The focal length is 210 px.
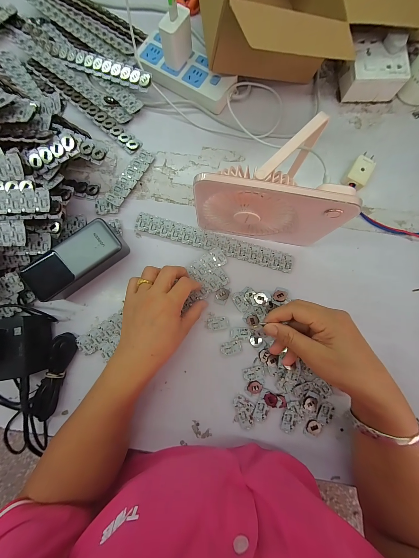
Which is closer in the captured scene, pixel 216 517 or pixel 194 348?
pixel 216 517

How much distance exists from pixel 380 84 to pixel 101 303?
56.5 centimetres

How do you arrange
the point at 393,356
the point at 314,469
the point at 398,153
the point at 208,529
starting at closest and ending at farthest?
1. the point at 208,529
2. the point at 314,469
3. the point at 393,356
4. the point at 398,153

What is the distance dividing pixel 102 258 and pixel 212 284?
0.159 meters

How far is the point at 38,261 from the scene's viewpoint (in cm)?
27.8

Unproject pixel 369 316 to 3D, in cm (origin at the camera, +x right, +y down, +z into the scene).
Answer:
(25.1, 5.9, 33.5)

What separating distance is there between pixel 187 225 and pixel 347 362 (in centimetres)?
27.2

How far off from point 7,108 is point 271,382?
20.37 inches

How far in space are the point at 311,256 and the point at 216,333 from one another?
191mm

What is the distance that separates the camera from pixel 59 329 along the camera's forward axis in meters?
0.323

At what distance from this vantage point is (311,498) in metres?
0.209

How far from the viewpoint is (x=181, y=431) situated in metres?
0.306

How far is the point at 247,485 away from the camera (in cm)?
20.3

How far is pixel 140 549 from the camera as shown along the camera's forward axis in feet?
0.501

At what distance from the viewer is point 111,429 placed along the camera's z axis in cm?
24.2

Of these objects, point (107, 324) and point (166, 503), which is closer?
point (166, 503)

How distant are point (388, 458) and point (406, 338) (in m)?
0.182

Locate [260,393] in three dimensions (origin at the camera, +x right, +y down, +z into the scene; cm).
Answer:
(7.4, 16.4, 30.8)

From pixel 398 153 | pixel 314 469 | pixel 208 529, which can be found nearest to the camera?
pixel 208 529

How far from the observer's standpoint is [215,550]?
0.155 m

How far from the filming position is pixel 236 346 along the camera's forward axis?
12.45 inches

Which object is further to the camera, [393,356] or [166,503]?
[393,356]

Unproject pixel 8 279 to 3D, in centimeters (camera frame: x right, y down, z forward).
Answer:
(-28.8, 0.1, 30.8)
